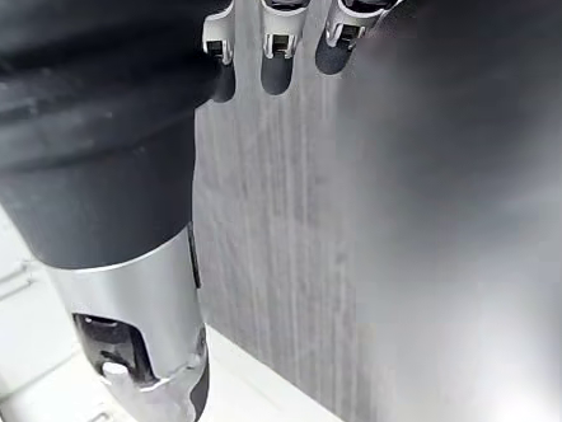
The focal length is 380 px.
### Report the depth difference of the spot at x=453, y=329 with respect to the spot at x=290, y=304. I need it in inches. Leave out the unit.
-41.6

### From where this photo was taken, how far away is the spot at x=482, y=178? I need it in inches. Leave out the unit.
3.6

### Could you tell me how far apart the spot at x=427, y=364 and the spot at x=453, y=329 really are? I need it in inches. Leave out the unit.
0.7

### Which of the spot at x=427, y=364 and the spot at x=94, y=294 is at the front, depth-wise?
spot at x=94, y=294

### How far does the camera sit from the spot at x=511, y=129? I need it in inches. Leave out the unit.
3.4

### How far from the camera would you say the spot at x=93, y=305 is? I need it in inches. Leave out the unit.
2.7

